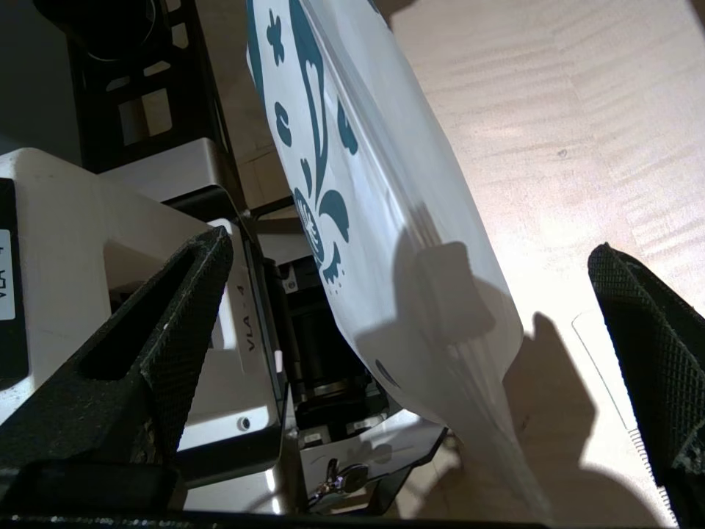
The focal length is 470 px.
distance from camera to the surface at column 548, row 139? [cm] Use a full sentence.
The surface at column 548, row 139 is at a depth of 28.5 centimetres.
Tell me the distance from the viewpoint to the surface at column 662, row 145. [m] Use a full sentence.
Along the camera's viewing axis, the surface at column 662, row 145 is 0.266 metres out.
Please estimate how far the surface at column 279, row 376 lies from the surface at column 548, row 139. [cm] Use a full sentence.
The vector from the surface at column 279, row 376 to the surface at column 548, row 139 has a length of 30.1 centimetres.
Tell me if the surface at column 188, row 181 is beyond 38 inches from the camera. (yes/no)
No.
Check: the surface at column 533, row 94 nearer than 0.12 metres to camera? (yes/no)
No.
